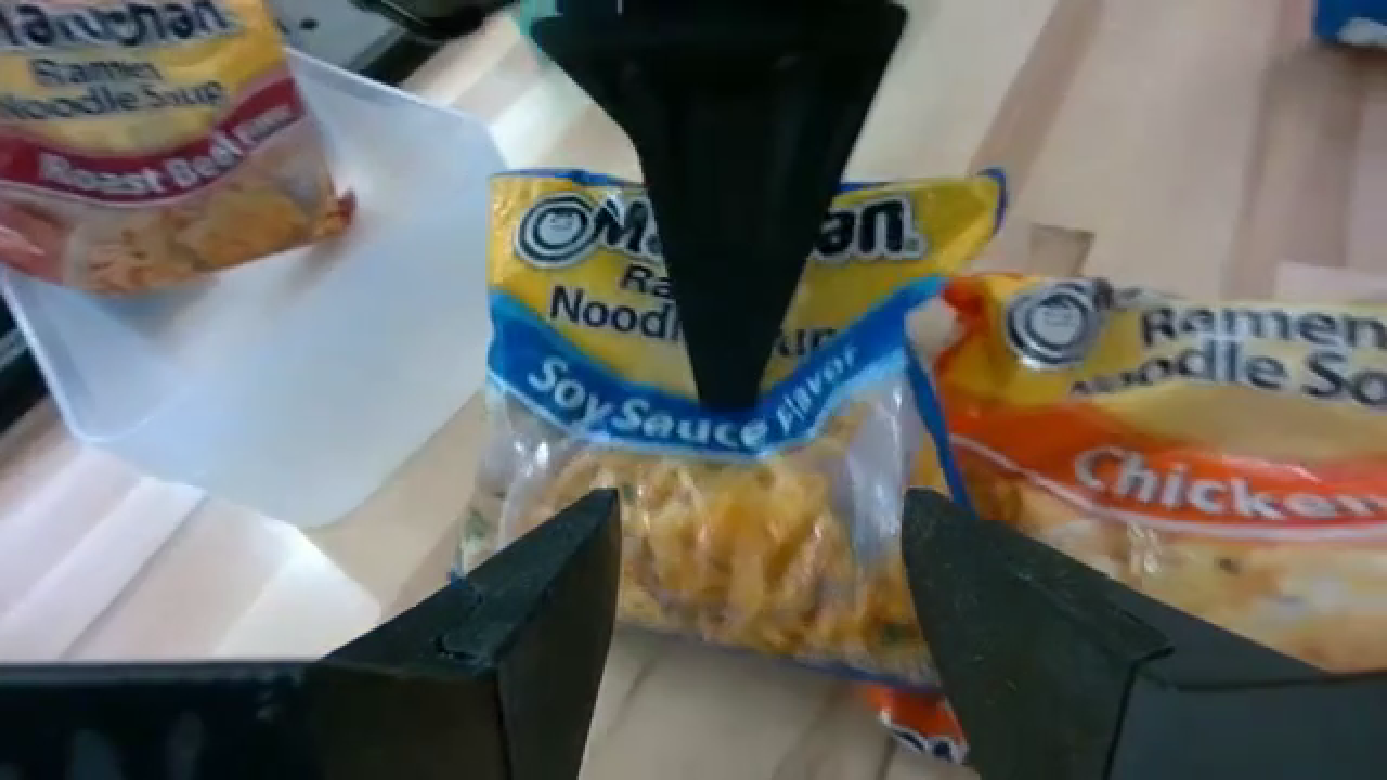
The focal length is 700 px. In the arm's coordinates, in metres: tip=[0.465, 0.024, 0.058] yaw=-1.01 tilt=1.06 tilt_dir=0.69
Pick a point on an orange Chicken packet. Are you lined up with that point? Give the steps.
Orange Chicken packet: pixel (1173, 434)
Spot straight below the gripper: (783, 578)
Offset right in the image ≈ 0.071 m
Offset up in the image ≈ 0.017 m
Image right, in the arm's axes = (cos(yaw), sin(yaw)) = (cos(-1.01), sin(-1.01)) = (0.532, -0.847)
Image up, in the arm's axes = (-sin(yaw), cos(yaw)) = (0.847, 0.532)
Move = offset right * image right + offset up * image up = 0.071 * (0.532, -0.847) + 0.017 * (0.847, 0.532) = (0.052, -0.051) m
Goal = tip + move = (0.465, 0.024) + (0.052, -0.051) = (0.517, -0.027) m
Distance to move = sqrt(0.052^2 + (-0.051)^2) = 0.073 m
Lined up (within 0.02 m)? 0.073 >= 0.02, so no
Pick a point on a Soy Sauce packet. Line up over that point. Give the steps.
Soy Sauce packet: pixel (716, 521)
Spot straight below the gripper: (783, 578)
Offset right in the image ≈ -0.011 m
Offset up in the image ≈ 0.011 m
Image right, in the arm's axes = (cos(yaw), sin(yaw)) = (cos(-1.01), sin(-1.01)) = (0.532, -0.847)
Image up, in the arm's axes = (-sin(yaw), cos(yaw)) = (0.847, 0.532)
Move = offset right * image right + offset up * image up = -0.011 * (0.532, -0.847) + 0.011 * (0.847, 0.532) = (0.003, 0.015) m
Goal = tip + move = (0.465, 0.024) + (0.003, 0.015) = (0.468, 0.039) m
Distance to move = sqrt(0.003^2 + 0.015^2) = 0.015 m
Lined up before moving (within 0.02 m)? 0.015 < 0.02, so yes
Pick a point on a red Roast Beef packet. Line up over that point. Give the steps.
Red Roast Beef packet: pixel (150, 131)
Spot straight below the gripper: (783, 578)
Offset right in the image ≈ -0.204 m
Offset up in the image ≈ 0.170 m
Image right, in the arm's axes = (cos(yaw), sin(yaw)) = (cos(-1.01), sin(-1.01)) = (0.532, -0.847)
Image up, in the arm's axes = (-sin(yaw), cos(yaw)) = (0.847, 0.532)
Move = offset right * image right + offset up * image up = -0.204 * (0.532, -0.847) + 0.170 * (0.847, 0.532) = (0.035, 0.263) m
Goal = tip + move = (0.465, 0.024) + (0.035, 0.263) = (0.500, 0.287) m
Distance to move = sqrt(0.035^2 + 0.263^2) = 0.265 m
Lined up before moving (within 0.02 m)? 0.265 >= 0.02, so no
